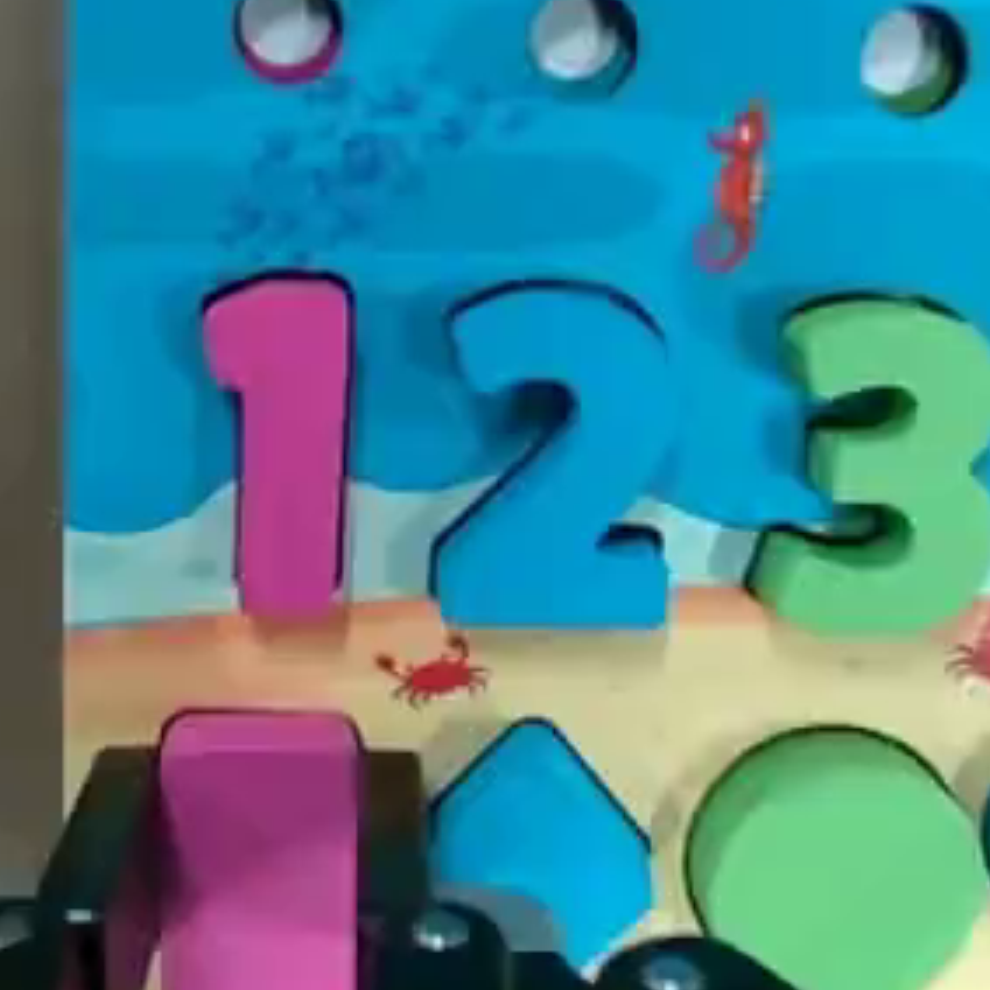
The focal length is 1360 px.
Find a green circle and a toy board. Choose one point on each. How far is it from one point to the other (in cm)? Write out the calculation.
Green circle: at (837, 869), depth: about 16.0 cm
Toy board: at (760, 117), depth: about 14.9 cm
Offset in the image plane: about 8.8 cm
Depth offset = 16.0 - 14.9 = 1.1 cm
Total distance = sqrt(offset in the image plane^2 + depth offset^2) = sqrt(8.8^2 + 1.1^2) = 8.9 cm
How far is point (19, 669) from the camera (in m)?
0.163
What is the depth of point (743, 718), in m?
0.162
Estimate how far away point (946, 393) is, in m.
0.148
